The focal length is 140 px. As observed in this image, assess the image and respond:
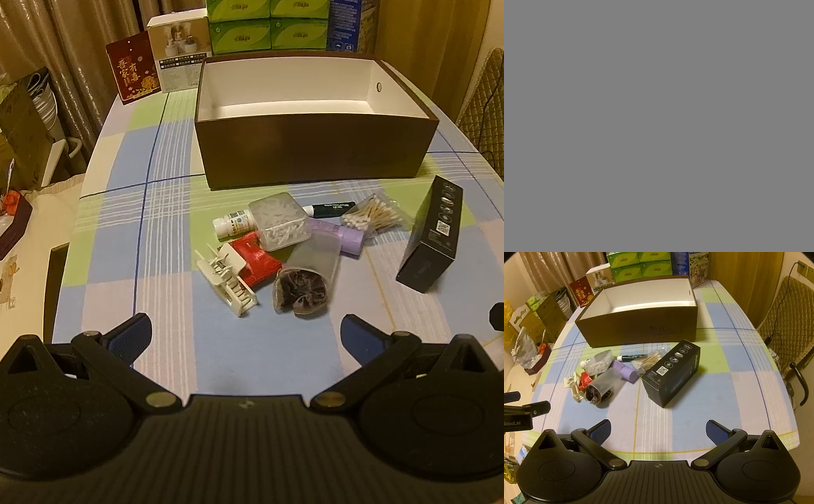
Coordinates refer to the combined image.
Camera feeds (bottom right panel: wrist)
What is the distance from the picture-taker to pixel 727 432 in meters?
0.094

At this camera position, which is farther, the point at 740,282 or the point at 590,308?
the point at 740,282

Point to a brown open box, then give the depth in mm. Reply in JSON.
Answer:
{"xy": [639, 329], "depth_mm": 367}

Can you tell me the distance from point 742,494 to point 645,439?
0.255 metres

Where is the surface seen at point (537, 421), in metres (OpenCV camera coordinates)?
(-0.375, 0.113, 0.317)

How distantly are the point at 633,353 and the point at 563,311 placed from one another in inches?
56.21

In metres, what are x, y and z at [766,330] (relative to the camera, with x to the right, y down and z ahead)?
(0.740, -0.373, 0.739)

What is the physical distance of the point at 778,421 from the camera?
0.238 m

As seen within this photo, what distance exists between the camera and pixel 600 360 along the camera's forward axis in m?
0.335

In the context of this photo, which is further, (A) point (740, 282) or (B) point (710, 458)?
(A) point (740, 282)

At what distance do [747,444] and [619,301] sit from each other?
0.630 meters

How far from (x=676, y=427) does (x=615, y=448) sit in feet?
0.435

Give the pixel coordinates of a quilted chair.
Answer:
(784,316)

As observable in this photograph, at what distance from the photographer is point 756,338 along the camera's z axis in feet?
1.231

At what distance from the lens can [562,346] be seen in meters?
0.478

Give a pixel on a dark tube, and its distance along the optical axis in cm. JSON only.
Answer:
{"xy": [632, 357], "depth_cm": 37.5}

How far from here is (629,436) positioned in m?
0.279

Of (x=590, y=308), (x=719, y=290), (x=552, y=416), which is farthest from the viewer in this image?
(x=719, y=290)

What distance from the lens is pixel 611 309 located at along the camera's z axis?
0.547 m

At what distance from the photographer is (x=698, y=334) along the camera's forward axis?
0.406 meters

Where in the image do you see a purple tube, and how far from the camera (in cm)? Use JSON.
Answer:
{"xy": [625, 371], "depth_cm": 33.2}

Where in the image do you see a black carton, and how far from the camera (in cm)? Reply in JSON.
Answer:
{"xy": [672, 372], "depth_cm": 25.0}
